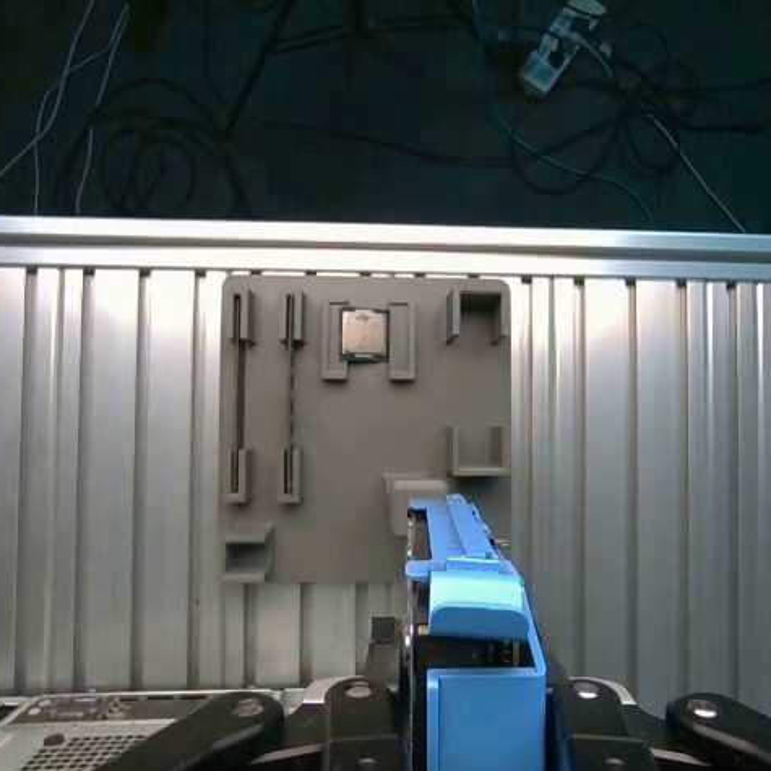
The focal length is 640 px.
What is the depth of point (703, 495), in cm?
48.0
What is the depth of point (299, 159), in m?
1.311
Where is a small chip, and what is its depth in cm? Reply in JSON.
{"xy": [364, 325], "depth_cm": 45.3}
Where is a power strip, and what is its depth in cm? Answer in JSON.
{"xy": [547, 60], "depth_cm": 133.4}
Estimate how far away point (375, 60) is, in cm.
132.6
